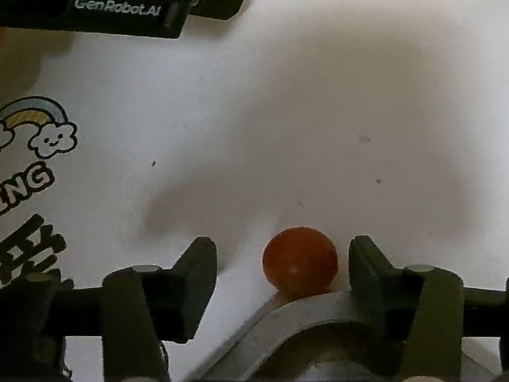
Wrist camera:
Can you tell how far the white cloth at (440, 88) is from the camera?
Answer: 229 millimeters.
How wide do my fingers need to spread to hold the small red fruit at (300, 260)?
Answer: 26 millimeters.
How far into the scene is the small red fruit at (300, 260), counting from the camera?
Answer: 158 millimeters.
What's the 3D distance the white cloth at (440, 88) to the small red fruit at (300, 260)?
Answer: 119 millimeters.
